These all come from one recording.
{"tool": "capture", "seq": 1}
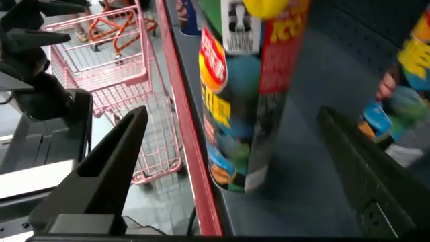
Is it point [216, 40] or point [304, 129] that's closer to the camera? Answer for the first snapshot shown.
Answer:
Point [216, 40].
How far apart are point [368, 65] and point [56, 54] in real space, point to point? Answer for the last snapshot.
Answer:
Roughly 40.0 inches.
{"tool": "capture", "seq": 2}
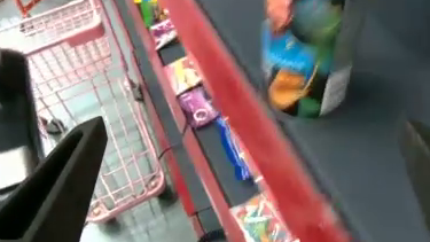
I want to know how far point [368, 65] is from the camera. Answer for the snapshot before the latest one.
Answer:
Roughly 14.1 inches.
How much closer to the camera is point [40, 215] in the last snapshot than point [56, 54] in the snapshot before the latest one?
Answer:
30.6 inches.
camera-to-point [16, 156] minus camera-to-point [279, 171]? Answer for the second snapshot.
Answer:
Roughly 7.1 inches.
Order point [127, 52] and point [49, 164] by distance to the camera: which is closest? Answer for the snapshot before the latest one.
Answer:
Point [49, 164].
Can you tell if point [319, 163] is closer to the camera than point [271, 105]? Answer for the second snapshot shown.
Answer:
Yes.
